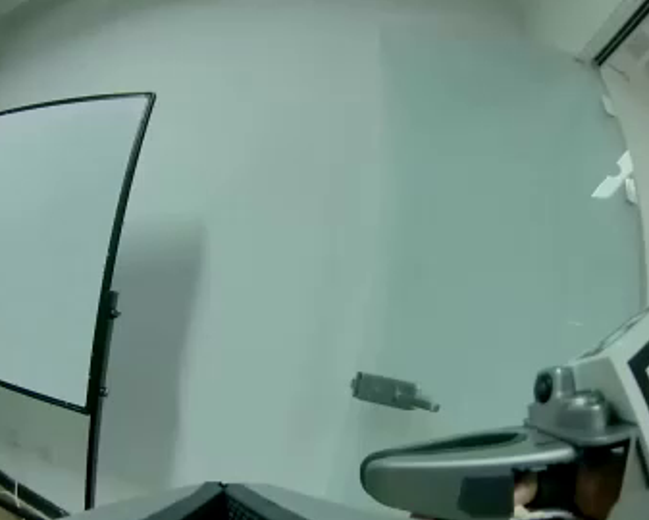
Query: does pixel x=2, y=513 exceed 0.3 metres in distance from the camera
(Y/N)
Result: Y.
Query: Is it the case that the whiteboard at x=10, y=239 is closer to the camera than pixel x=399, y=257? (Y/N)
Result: Y.
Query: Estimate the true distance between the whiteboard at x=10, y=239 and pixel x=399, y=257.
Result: Approximately 1.217 metres.
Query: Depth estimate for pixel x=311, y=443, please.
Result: Approximately 0.842 metres.
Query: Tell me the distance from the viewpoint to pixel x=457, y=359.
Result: Approximately 0.963 metres.
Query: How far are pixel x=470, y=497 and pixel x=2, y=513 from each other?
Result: Approximately 1.808 metres.
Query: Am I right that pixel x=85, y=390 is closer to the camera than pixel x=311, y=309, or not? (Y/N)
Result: Y.
